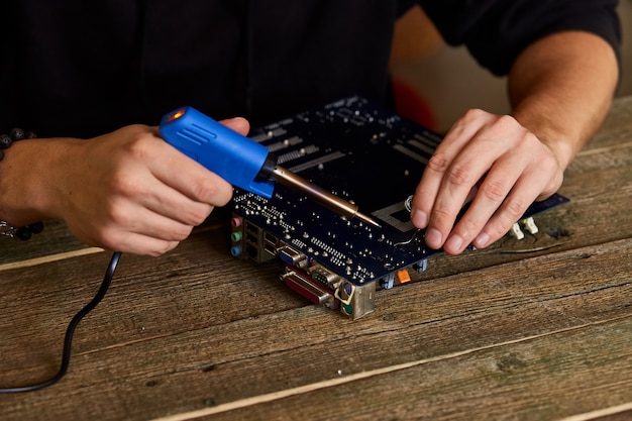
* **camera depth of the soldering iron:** 87.6 cm.
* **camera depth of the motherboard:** 103.8 cm.
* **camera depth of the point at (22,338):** 91.9 cm.
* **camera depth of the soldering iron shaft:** 91.3 cm.
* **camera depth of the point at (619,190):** 112.9 cm.
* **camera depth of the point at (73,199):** 91.7 cm.
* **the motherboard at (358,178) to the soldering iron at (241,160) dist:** 18.7 cm.
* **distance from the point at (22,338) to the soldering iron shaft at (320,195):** 25.4 cm.
